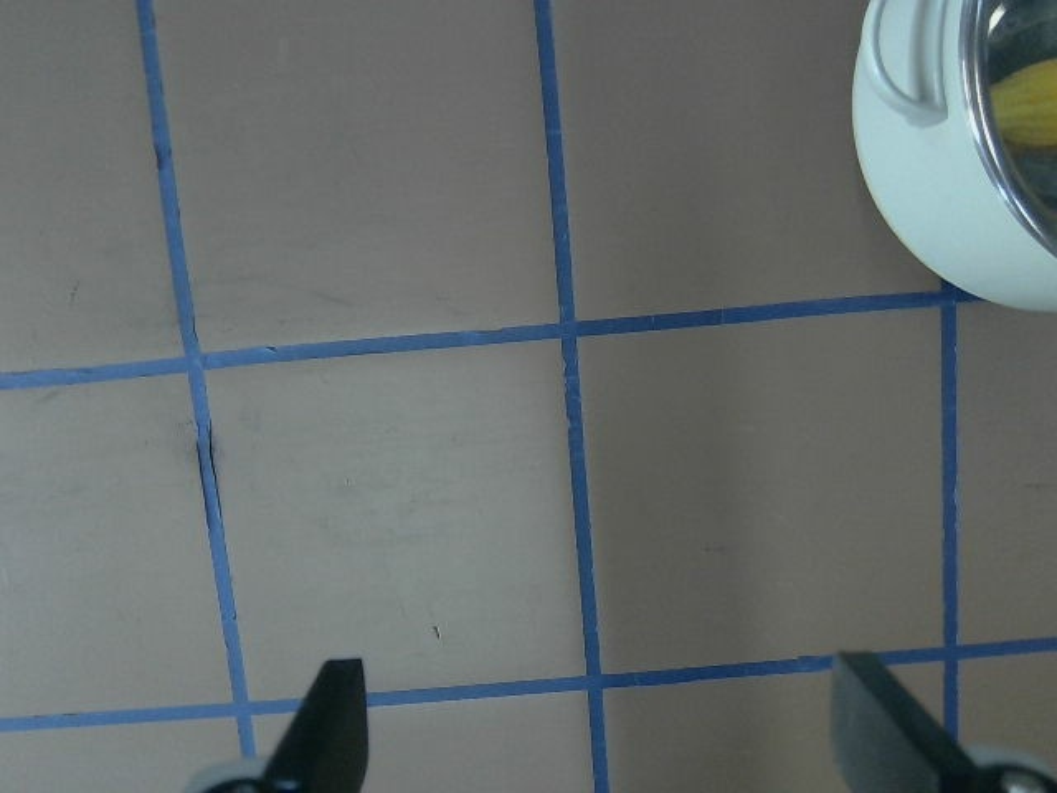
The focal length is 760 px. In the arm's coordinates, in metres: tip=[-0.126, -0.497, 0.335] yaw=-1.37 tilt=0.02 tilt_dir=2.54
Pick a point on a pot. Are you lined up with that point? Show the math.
Pot: pixel (966, 197)
Going straight down, the gripper lands at: (560, 426)
Offset right in the image ≈ 0.193 m
Offset up in the image ≈ 0.127 m
Image right, in the arm's axes = (cos(yaw), sin(yaw)) = (cos(-1.37), sin(-1.37)) = (0.199, -0.980)
Image up, in the arm's axes = (-sin(yaw), cos(yaw)) = (0.980, 0.199)
Move = offset right * image right + offset up * image up = 0.193 * (0.199, -0.980) + 0.127 * (0.980, 0.199) = (0.163, -0.164) m
New position = tip + move = (-0.126, -0.497) + (0.163, -0.164) = (0.037, -0.661) m
Distance to move = sqrt(0.163^2 + (-0.164)^2) = 0.231 m
Lined up (within 0.02 m)? 0.231 >= 0.02, so no
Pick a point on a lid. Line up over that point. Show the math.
Lid: pixel (1008, 33)
Going straight down, the gripper lands at: (560, 426)
Offset right in the image ≈ 0.250 m
Offset up in the image ≈ 0.225 m
Image right, in the arm's axes = (cos(yaw), sin(yaw)) = (cos(-1.37), sin(-1.37)) = (0.199, -0.980)
Image up, in the arm's axes = (-sin(yaw), cos(yaw)) = (0.980, 0.199)
Move = offset right * image right + offset up * image up = 0.250 * (0.199, -0.980) + 0.225 * (0.980, 0.199) = (0.270, -0.200) m
New position = tip + move = (-0.126, -0.497) + (0.270, -0.200) = (0.144, -0.697) m
Distance to move = sqrt(0.270^2 + (-0.200)^2) = 0.336 m
Lined up before the move (within 0.02 m)? 0.336 >= 0.02, so no
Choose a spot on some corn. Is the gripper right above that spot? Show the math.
Corn: pixel (1026, 98)
Going straight down, the gripper lands at: (560, 426)
Offset right in the image ≈ 0.238 m
Offset up in the image ≈ 0.180 m
Image right, in the arm's axes = (cos(yaw), sin(yaw)) = (cos(-1.37), sin(-1.37)) = (0.199, -0.980)
Image up, in the arm's axes = (-sin(yaw), cos(yaw)) = (0.980, 0.199)
Move = offset right * image right + offset up * image up = 0.238 * (0.199, -0.980) + 0.180 * (0.980, 0.199) = (0.224, -0.197) m
New position = tip + move = (-0.126, -0.497) + (0.224, -0.197) = (0.098, -0.694) m
Distance to move = sqrt(0.224^2 + (-0.197)^2) = 0.298 m
Lined up (within 0.02 m)? 0.298 >= 0.02, so no
